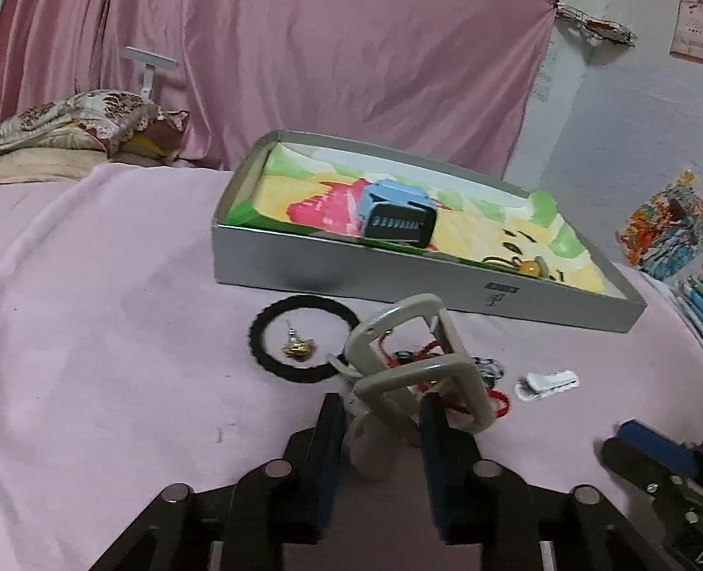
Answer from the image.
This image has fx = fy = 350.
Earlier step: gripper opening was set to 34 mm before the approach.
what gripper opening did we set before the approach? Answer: 34 mm
Taking depth into account, what's the distance between the spot @ (396, 214) and the white clip @ (548, 385) (m)? Number only. Answer: 0.126
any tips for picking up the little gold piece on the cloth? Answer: Pinch it gently with the fingertips, since it's tiny and easy to drop or bend.
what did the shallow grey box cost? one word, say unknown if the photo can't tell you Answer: Unknown
For this image, determine the depth of the spot at pixel (146, 129). Give it in m. Number only. Answer: 0.804
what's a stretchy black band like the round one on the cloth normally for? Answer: It looks like a hair tie, which is used to hold hair back.
What's the distance from my viewpoint to the white clip @ (548, 385) (m)? Number only. Answer: 0.164
